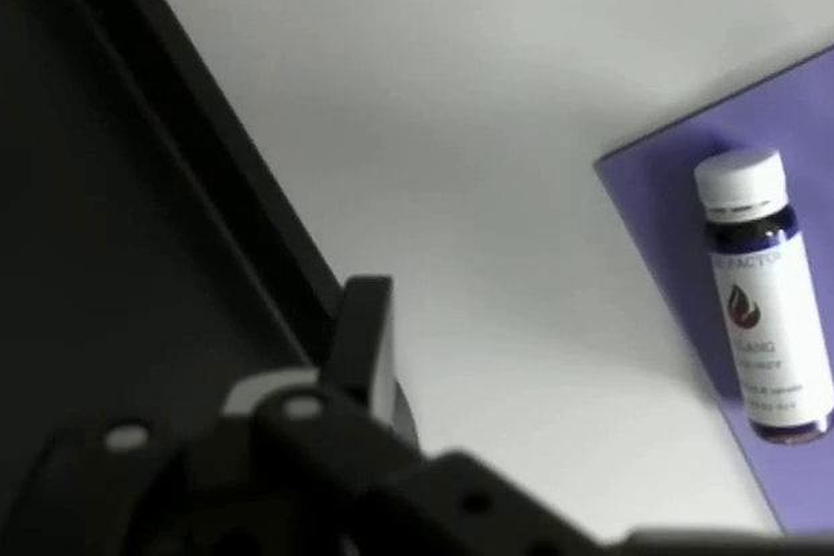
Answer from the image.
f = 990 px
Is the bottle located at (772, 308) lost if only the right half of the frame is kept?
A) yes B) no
B
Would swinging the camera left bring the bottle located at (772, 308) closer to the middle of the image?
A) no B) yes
A
